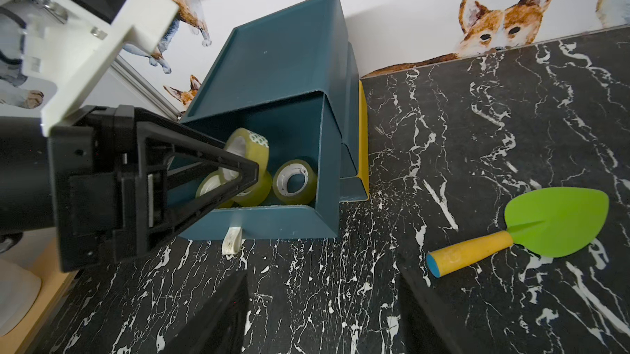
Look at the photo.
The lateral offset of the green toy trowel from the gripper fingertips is 10.8 inches to the right.
